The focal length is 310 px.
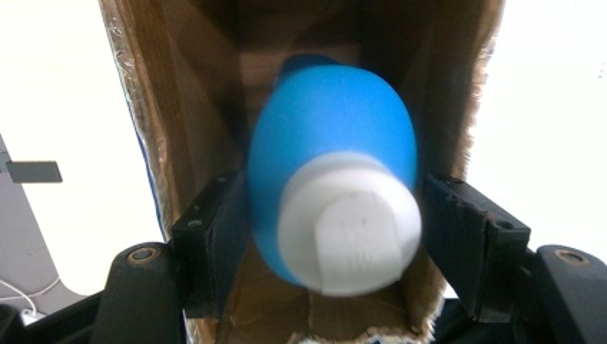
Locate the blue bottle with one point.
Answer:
(332, 168)

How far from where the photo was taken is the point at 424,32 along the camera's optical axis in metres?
0.115

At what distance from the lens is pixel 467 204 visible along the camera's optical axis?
2.89 inches

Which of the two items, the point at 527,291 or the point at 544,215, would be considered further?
the point at 544,215

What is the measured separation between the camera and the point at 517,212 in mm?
294

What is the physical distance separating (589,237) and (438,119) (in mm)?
334

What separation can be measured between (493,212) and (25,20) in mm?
328

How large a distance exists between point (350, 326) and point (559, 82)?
258mm

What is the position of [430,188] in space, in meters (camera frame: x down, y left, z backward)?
(0.004, -0.035, -0.086)

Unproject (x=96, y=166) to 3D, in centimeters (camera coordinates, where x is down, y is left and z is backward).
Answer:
(-0.5, 19.0, -28.2)

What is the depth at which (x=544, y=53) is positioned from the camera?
0.238 meters

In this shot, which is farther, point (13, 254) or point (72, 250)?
point (13, 254)

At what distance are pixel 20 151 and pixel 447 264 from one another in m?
0.355

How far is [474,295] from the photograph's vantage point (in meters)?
0.071

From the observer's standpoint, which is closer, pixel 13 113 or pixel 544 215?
pixel 13 113

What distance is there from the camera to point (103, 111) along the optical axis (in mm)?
259

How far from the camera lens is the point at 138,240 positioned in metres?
0.311

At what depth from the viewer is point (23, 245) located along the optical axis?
1030mm
